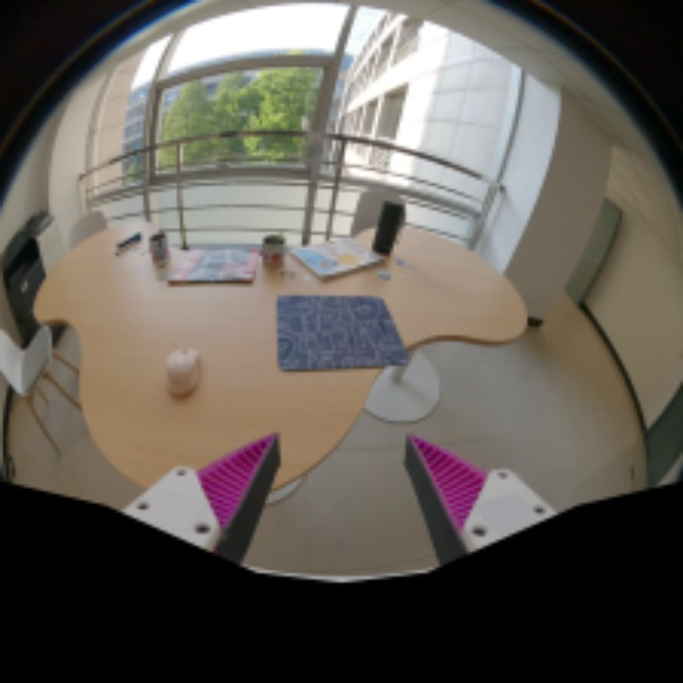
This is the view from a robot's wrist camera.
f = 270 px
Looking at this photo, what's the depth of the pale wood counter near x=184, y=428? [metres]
Its depth is about 0.408 metres.

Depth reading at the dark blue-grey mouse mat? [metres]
Approximately 0.647 metres.

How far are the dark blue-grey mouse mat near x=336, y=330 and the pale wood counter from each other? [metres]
~0.410 metres

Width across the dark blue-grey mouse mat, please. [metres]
Maybe 0.296 metres.

